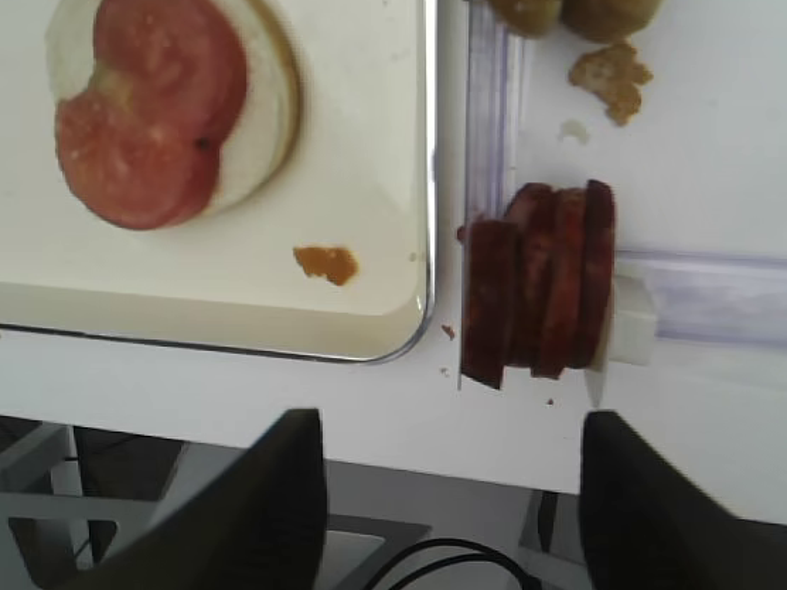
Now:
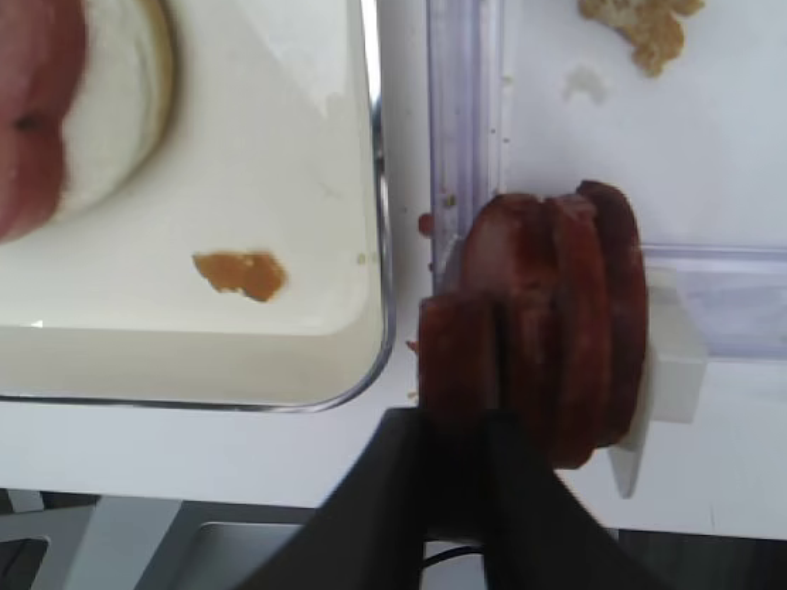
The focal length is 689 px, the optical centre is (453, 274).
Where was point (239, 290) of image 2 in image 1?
[323, 276]
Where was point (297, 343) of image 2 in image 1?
[362, 319]
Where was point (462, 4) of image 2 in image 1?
[490, 77]
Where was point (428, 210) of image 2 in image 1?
[463, 224]
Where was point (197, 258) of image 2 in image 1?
[296, 250]
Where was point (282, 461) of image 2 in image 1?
[342, 422]
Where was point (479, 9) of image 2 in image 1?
[501, 80]
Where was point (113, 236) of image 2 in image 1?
[240, 234]
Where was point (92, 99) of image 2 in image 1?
[244, 132]
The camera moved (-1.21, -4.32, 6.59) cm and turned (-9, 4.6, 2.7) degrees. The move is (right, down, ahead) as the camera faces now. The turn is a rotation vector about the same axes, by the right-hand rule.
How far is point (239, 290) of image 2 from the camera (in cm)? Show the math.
In image 1: (323, 276)
Lens distortion: small
Without the rotation = (323, 276) rotated by (9, -4.6, -2.7) degrees = (260, 174)
Shift in y = 174 - 290 = -116 px
Pixels from centre = 174 - 274 = -100 px
Depth = (focal length * move down - pixels from centre * move ahead) / shift = (689 * (-4.32) - (-100) * 6.59) / (-116) = (-2976.48 - (-659)) / (-116) = -2317.48 / (-116) = 20.0 cm
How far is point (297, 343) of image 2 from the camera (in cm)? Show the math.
In image 1: (362, 319)
Lens distortion: small
Without the rotation = (362, 319) rotated by (9, -4.6, -2.7) degrees = (304, 216)
Shift in y = 216 - 343 = -127 px
Pixels from centre = 216 - 274 = -58 px
Depth = (focal length * move down - pixels from centre * move ahead) / shift = (689 * (-4.32) - (-58) * 6.59) / (-127) = (-2976.48 - (-382.22)) / (-127) = -2594.26 / (-127) = 20.4 cm
